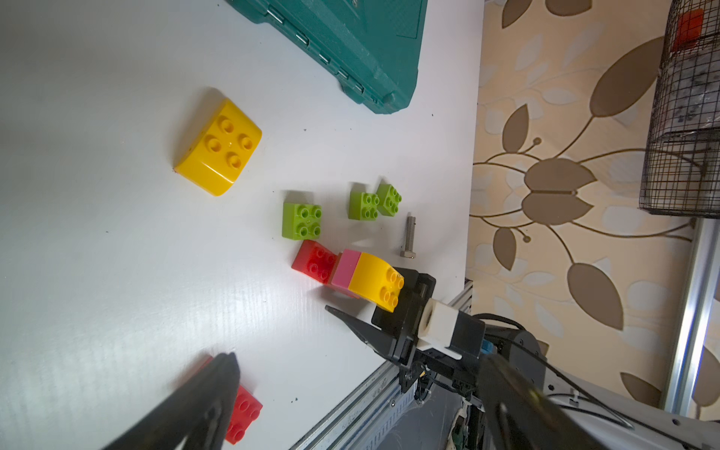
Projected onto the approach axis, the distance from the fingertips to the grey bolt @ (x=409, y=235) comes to 29.7 centimetres.
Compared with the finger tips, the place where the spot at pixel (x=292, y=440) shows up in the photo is lower.
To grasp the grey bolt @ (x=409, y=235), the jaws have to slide right.
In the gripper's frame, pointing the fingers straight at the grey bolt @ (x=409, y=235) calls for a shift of 8.1 centimetres to the right and 11.2 centimetres down.
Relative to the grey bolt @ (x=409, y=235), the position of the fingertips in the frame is lower.
